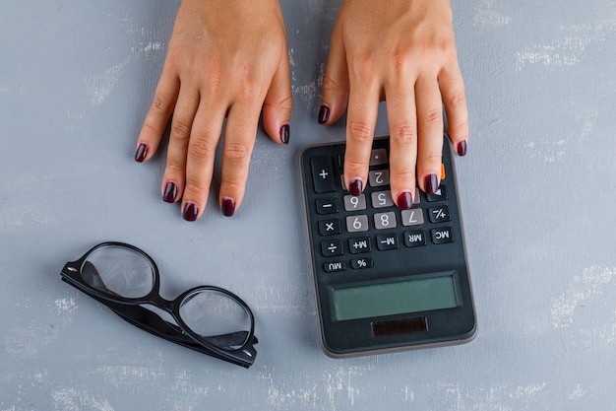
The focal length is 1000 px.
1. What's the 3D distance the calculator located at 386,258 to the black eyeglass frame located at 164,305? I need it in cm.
~15.1 centimeters
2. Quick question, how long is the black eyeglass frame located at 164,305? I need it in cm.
~14.0 centimeters
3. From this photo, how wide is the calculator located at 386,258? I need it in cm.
~10.6 centimeters
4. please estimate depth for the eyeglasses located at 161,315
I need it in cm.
~67.4 centimeters
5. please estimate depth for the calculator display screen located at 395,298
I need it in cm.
~66.3 centimeters
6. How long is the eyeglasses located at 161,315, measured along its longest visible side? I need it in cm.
~14.0 centimeters
